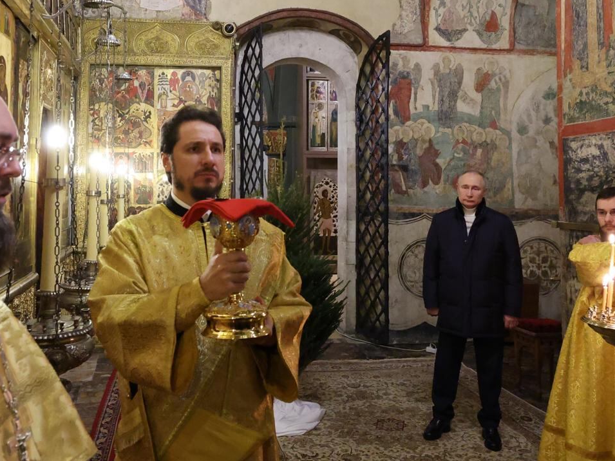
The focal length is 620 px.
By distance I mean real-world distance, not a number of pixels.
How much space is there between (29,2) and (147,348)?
14.0 feet

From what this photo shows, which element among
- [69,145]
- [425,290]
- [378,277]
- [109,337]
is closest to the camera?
[109,337]

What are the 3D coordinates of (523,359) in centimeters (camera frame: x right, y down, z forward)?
(246, 146, 759)

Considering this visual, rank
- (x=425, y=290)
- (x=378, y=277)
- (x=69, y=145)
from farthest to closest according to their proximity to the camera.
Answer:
(x=378, y=277) → (x=69, y=145) → (x=425, y=290)

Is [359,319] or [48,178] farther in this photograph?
[359,319]

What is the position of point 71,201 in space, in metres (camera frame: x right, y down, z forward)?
(-3.13, -0.38, 7.92)

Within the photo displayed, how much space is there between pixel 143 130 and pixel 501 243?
587cm

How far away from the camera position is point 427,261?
5.66 m

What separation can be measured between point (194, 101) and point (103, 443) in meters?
5.64

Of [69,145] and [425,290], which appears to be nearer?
[425,290]

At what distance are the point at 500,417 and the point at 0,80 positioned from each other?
4.89m

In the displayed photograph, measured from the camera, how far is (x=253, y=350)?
92.3 inches

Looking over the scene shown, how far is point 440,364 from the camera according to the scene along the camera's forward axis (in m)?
5.49

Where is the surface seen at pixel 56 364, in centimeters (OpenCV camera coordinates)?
(-156, 82, 378)

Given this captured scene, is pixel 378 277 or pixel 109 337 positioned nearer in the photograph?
pixel 109 337

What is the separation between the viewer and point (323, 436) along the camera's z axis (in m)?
5.42

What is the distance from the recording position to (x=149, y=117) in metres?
9.17

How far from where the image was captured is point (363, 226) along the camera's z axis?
386 inches

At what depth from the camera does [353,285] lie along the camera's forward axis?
10.3m

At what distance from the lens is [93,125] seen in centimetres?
893

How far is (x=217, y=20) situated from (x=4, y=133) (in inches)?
337

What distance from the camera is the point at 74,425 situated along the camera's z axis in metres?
1.56

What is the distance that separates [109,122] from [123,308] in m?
7.46
